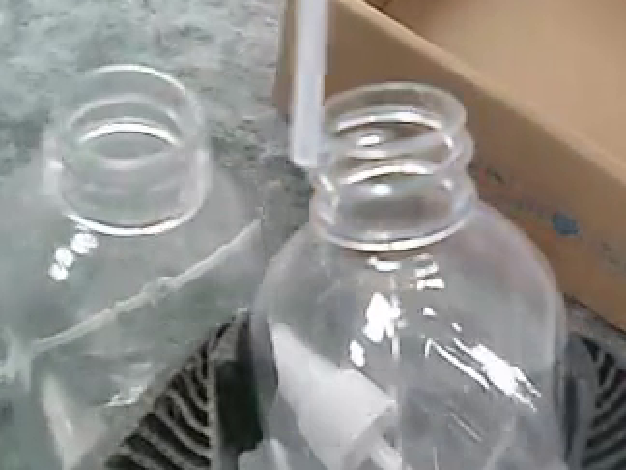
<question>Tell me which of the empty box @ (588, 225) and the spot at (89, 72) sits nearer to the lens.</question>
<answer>The empty box @ (588, 225).</answer>
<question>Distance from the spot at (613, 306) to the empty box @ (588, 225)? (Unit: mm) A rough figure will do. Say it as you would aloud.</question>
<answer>Thirty-one millimetres.</answer>
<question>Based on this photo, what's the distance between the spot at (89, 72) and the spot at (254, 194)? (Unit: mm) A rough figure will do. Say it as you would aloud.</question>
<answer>Sixty-one millimetres.</answer>
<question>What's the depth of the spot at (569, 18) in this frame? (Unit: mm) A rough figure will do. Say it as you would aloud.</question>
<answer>Two hundred ninety-eight millimetres.</answer>
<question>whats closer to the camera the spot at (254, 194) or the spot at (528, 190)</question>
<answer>The spot at (528, 190).</answer>
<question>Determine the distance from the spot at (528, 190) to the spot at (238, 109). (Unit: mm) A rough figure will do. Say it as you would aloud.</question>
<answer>Ninety-three millimetres.</answer>
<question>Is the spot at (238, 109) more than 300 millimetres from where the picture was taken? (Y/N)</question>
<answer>N.</answer>
